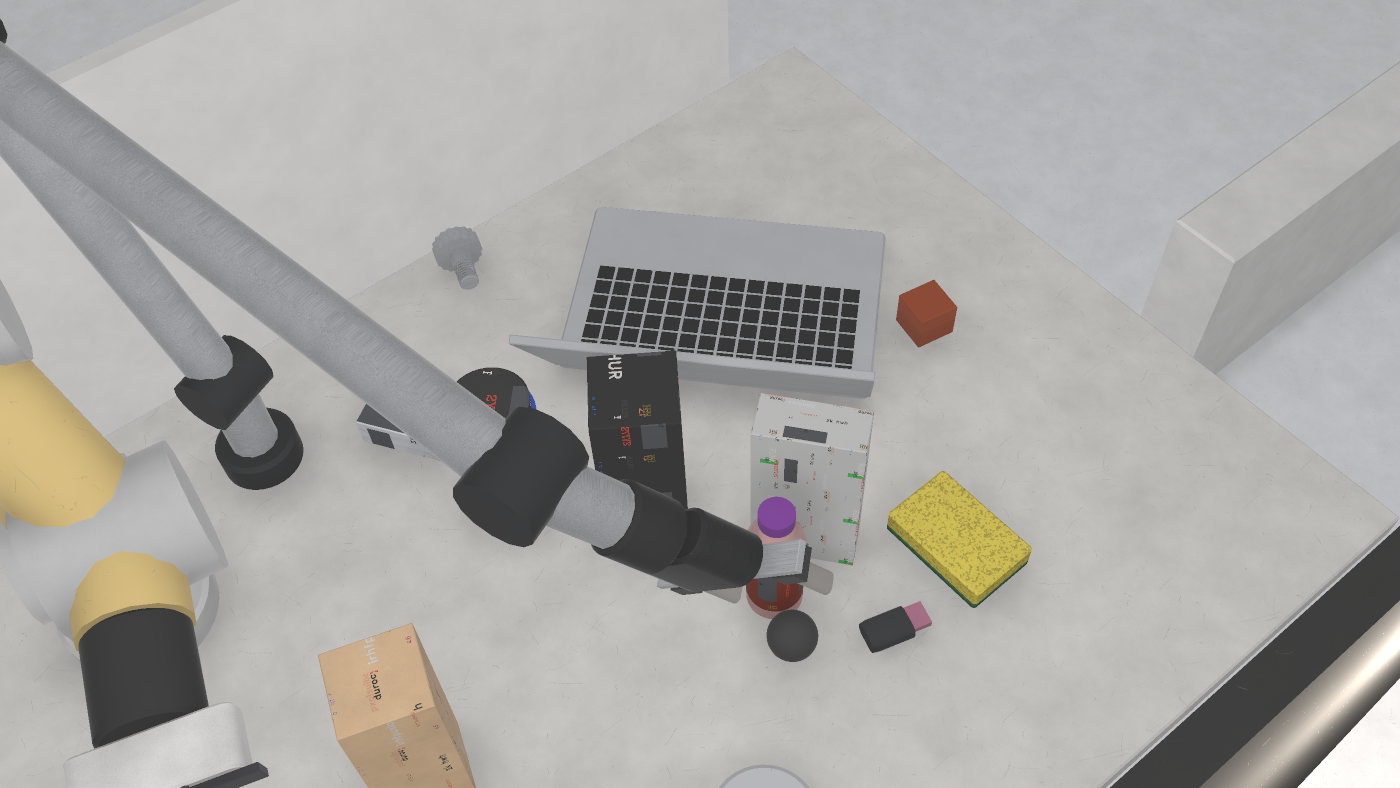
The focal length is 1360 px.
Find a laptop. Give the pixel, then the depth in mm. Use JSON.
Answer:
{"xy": [727, 301], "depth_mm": 1346}

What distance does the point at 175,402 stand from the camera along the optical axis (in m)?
1.31

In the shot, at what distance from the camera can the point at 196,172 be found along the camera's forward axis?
133.3cm

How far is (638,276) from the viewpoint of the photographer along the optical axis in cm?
136.9

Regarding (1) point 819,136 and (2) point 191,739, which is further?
(1) point 819,136

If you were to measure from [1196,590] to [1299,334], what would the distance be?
140.1 centimetres

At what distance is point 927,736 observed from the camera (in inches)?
43.07

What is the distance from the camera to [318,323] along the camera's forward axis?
818mm

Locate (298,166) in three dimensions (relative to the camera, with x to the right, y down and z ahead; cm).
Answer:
(-41.6, -23.6, 141.0)

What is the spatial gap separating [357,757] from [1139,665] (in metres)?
0.63

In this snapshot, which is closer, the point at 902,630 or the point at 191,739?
the point at 191,739

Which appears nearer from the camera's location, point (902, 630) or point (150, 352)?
point (902, 630)

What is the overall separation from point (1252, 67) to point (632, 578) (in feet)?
7.08

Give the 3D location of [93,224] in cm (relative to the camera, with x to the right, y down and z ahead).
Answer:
(-45.9, -12.8, 103.1)

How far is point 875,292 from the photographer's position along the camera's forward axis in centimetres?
134.9

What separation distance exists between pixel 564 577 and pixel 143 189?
19.52 inches

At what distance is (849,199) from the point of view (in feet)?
4.72

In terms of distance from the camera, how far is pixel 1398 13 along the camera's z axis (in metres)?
2.87

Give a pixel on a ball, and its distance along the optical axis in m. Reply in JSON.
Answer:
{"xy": [792, 635], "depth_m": 1.105}
